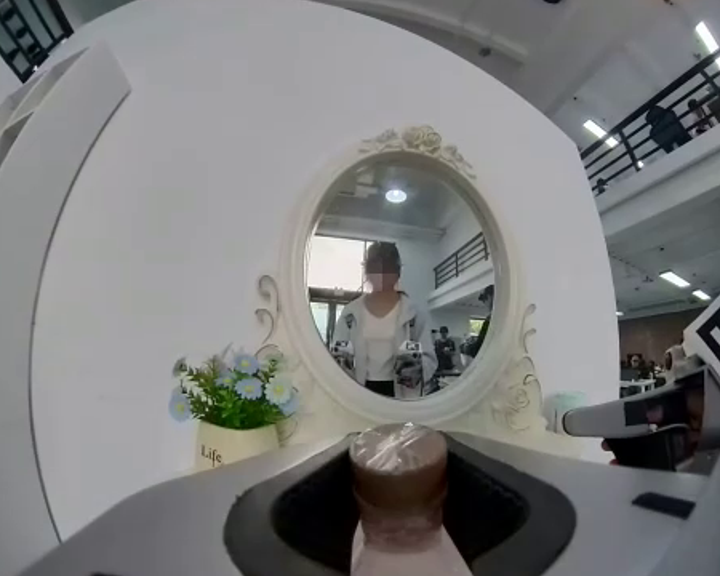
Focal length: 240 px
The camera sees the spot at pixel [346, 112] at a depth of 23 in.
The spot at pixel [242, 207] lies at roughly 19 in from the camera.
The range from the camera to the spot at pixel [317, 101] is 23 in.
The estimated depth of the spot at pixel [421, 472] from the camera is 3 in.
